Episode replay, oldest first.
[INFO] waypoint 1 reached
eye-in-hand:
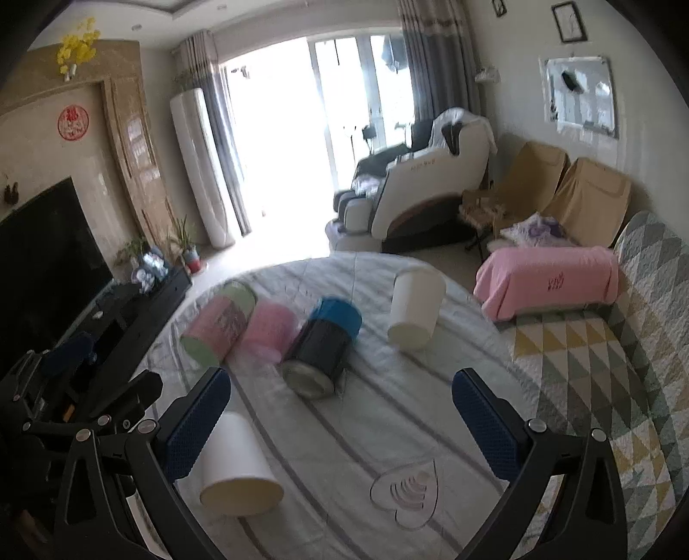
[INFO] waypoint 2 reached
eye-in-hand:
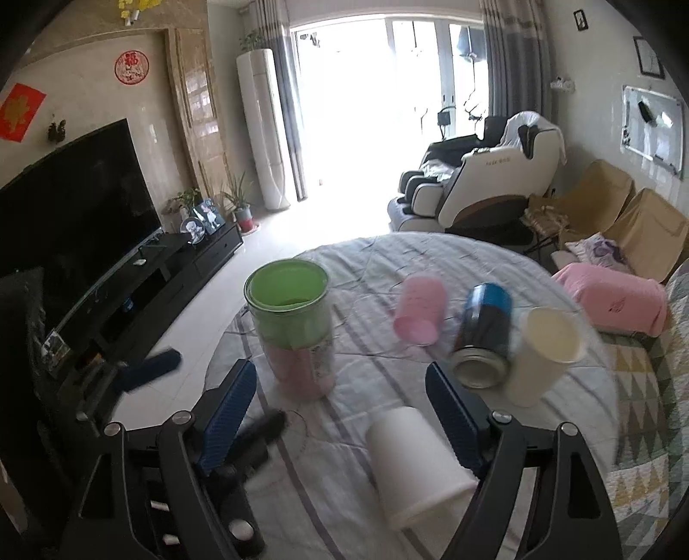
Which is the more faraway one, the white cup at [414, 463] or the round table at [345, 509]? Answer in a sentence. For the white cup at [414, 463] versus the round table at [345, 509], the deeper object is the round table.
